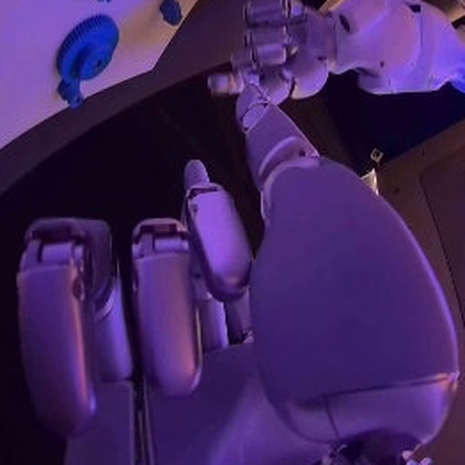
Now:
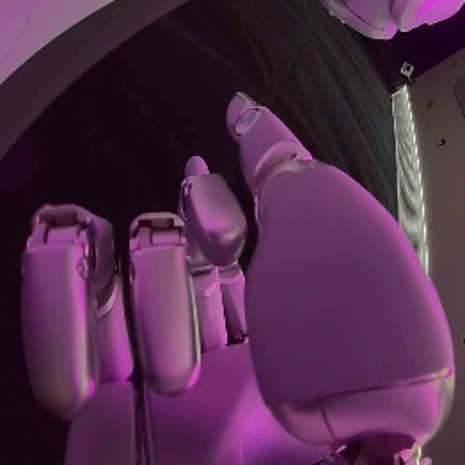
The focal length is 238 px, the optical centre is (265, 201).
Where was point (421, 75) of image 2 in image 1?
[389, 161]
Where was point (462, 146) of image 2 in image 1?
[426, 234]
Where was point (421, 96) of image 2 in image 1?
[388, 182]
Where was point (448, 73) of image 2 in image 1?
[415, 161]
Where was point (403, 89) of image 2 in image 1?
[371, 173]
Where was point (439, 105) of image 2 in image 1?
[405, 192]
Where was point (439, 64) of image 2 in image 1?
[407, 152]
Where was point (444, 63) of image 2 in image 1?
[412, 150]
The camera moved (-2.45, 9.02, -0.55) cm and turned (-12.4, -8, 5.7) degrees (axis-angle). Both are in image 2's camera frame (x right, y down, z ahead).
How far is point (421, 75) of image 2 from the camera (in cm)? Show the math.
Same point in image 1: (389, 161)
Lens distortion: too large to triangulate
Depth by eye ~ 253.8 cm
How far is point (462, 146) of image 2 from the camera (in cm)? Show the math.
Same point in image 1: (426, 234)
Lens distortion: too large to triangulate
Depth by eye ~ 163.7 cm
